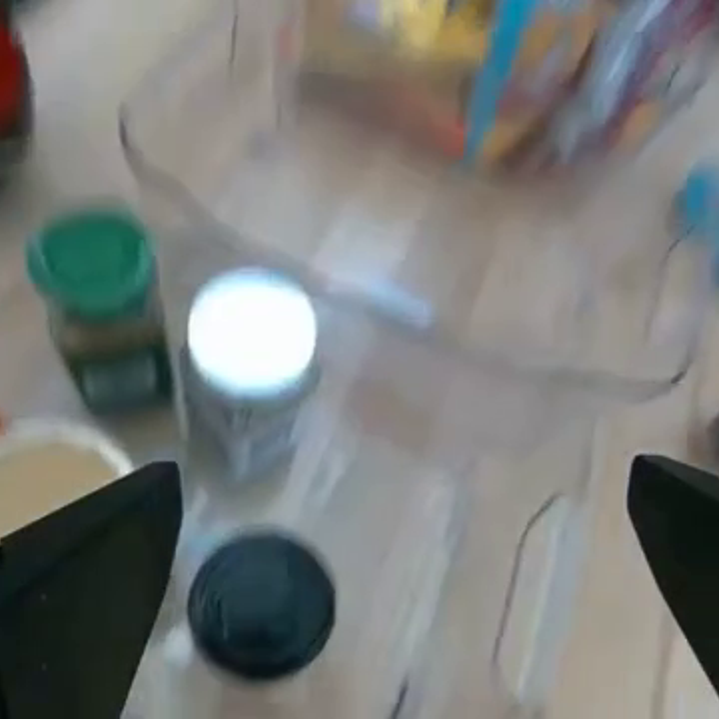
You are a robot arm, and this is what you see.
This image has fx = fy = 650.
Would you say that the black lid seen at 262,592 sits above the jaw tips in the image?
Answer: no
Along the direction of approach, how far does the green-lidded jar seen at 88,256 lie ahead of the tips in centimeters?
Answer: 13.0 cm
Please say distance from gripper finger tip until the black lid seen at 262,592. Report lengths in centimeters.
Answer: 10.2 cm
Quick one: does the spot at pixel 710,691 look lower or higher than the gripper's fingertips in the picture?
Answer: lower
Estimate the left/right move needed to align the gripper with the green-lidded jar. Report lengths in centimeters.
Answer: 9.9 cm left
